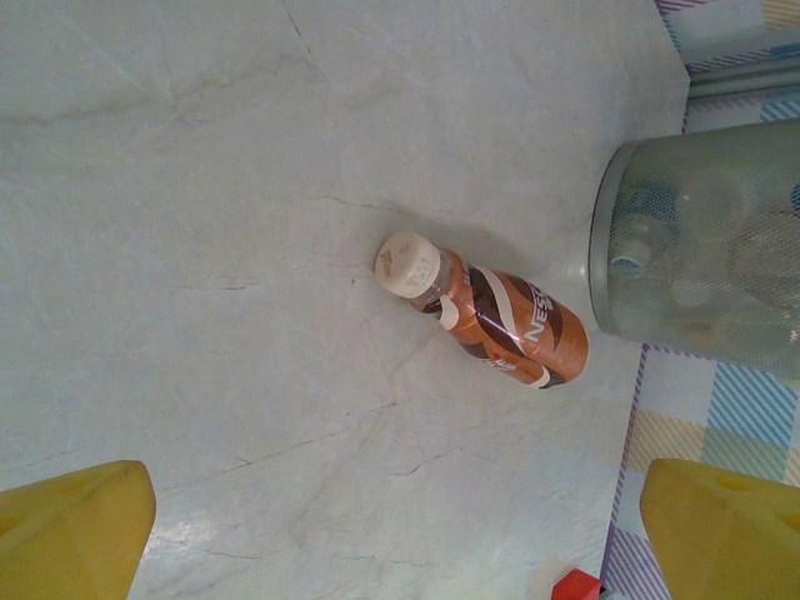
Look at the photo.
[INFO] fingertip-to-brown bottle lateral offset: 6 cm right
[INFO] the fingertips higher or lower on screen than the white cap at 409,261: lower
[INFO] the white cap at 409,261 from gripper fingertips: 16 cm
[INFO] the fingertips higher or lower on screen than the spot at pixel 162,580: higher
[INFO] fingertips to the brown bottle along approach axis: 17 cm
